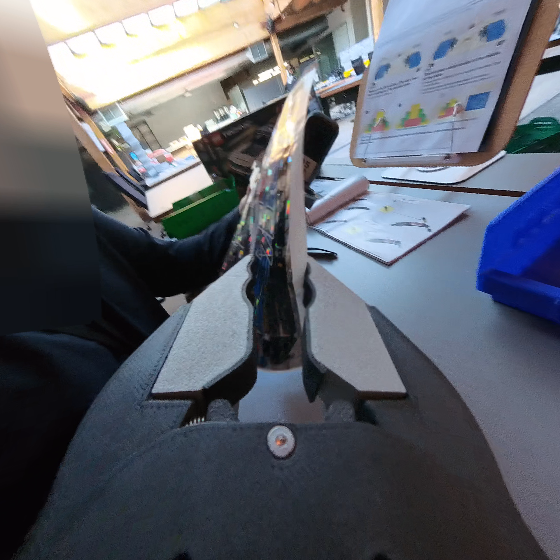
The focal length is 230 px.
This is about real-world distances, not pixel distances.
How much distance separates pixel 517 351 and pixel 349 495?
0.295 meters

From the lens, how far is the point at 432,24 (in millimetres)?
450

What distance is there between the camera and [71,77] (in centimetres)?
461.1

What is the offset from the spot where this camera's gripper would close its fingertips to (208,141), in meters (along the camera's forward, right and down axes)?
(0.762, -0.279, -0.524)

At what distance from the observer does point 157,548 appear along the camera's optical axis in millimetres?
37

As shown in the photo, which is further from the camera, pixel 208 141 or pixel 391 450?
pixel 208 141

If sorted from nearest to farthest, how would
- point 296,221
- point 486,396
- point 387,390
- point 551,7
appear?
point 387,390 < point 296,221 < point 486,396 < point 551,7

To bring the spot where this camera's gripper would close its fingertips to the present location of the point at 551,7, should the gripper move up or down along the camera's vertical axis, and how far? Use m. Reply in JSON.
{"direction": "up", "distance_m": 0.370}

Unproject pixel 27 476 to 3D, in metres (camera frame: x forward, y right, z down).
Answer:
(0.218, -0.234, 0.182)

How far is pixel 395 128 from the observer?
0.530 metres

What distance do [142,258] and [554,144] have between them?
7.106 ft

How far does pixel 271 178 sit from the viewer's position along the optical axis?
14.7 cm

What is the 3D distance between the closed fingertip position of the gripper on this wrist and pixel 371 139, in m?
0.588

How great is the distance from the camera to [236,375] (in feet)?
0.226

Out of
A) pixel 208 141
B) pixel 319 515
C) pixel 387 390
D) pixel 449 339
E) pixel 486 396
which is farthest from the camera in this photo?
pixel 208 141

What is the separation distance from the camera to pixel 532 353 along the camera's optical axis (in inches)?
8.95

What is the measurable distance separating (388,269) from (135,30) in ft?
24.235

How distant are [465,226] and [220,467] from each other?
19.31 inches

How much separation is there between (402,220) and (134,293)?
0.512 m

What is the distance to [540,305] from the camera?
8.81 inches

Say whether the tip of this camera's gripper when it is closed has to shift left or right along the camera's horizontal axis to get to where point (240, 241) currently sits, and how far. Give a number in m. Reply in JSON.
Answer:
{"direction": "left", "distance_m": 0.027}

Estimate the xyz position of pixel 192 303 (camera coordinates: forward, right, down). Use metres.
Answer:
(0.095, -0.035, 0.009)

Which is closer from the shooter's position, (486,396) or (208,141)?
(486,396)

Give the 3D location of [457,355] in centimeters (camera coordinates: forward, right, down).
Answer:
(25.0, 18.9, 8.1)

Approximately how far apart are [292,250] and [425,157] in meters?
0.512

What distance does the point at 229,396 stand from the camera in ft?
0.227
